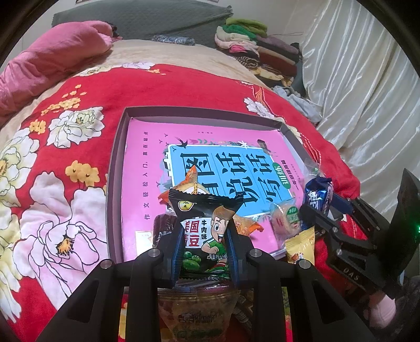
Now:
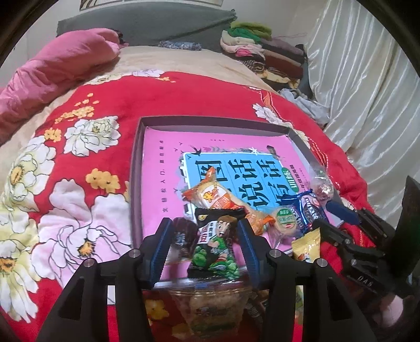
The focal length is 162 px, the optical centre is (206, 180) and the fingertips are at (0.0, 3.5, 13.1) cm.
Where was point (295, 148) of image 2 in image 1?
[287, 143]
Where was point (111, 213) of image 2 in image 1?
[90, 207]
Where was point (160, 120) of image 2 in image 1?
[146, 111]
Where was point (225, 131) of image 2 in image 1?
[213, 124]
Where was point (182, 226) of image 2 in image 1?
[162, 223]
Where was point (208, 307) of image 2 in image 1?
[190, 314]
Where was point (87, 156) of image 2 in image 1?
[68, 148]
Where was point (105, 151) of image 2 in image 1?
[87, 143]
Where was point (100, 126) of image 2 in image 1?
[84, 117]
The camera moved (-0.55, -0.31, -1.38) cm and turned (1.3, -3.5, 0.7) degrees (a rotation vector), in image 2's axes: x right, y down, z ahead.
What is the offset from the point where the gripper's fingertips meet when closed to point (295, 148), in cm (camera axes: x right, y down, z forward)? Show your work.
Same point in image 1: (287, 143)
Lens distortion: too large to triangulate
Depth by eye ≈ 29.5 cm
Right of the camera ≈ 18.3 cm
Down from the camera ≈ -6.5 cm
From the fingertips = (right, down, depth) - fingertips = (18.3, -6.5, 29.5) - (0.0, 3.5, 13.1) = (18.3, -10.0, 16.4) cm
Between the fingers? no
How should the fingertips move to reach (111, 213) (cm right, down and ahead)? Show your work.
Same point in image 1: (90, 207)
Lens distortion: too large to triangulate
Depth by eye ≈ 15.0 cm
Right of the camera ≈ -10.3 cm
Down from the camera ≈ 3.5 cm
From the fingertips = (right, down, depth) - fingertips = (-10.3, 3.5, 15.0) - (0.0, 3.5, 13.1) = (-10.3, 0.0, 1.9) cm
Between the fingers? no
